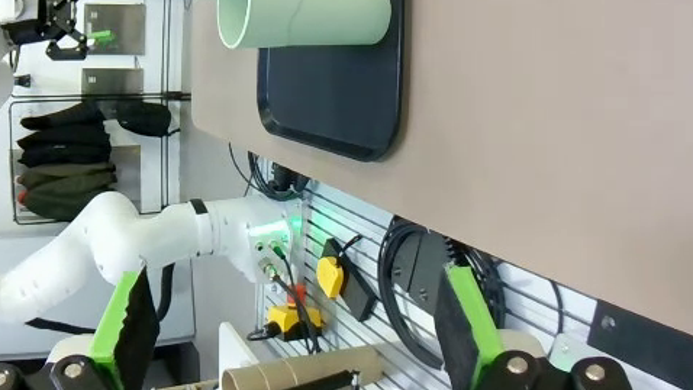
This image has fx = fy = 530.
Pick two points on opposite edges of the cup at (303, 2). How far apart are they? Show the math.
Actual size ≈ 17.1 cm
Edge pixels: (218, 2), (389, 2)
Size in the image = 389 − 218 = 171 px
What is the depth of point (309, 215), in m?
0.986
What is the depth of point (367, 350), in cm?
79.8
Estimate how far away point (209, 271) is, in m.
4.147
